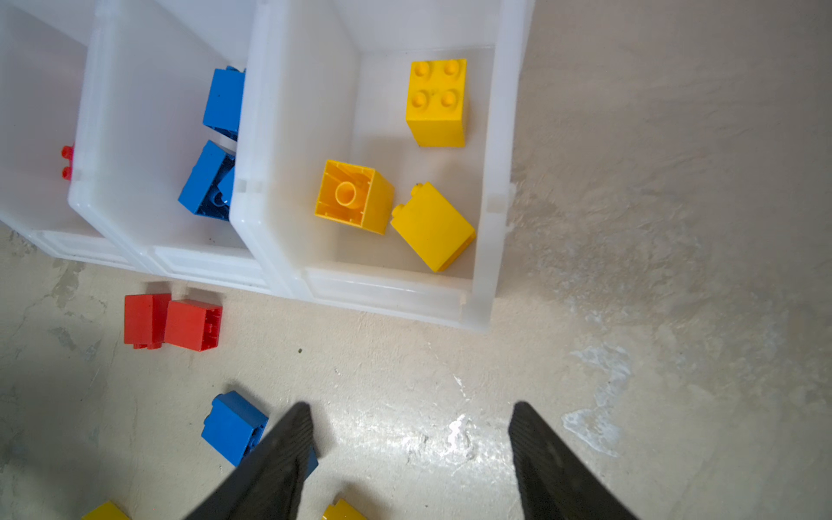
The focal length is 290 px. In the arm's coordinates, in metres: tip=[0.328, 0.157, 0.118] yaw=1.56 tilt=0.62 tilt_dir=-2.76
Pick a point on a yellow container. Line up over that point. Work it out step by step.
Yellow container: pixel (391, 293)
Spot straight below the gripper: (449, 353)
Error right in the image ≈ -0.025 m
Error up in the image ≈ 0.038 m
Image right, in the arm's axes = (cos(yaw), sin(yaw)) = (cos(1.56), sin(1.56)) = (0.011, 1.000)
Image up, in the arm's axes = (-sin(yaw), cos(yaw)) = (-1.000, 0.011)
Move = error right × image right + error up × image up = -0.025 × (0.011, 1.000) + 0.038 × (-1.000, 0.011) = (-0.038, -0.025) m
Target = tip + move = (0.328, 0.157) + (-0.038, -0.025) = (0.290, 0.132) m
Length of the move = √((-0.038)² + (-0.025)²) = 0.045 m
Lined up before moving (within 0.02 m)? 0.045 ≥ 0.02, so no
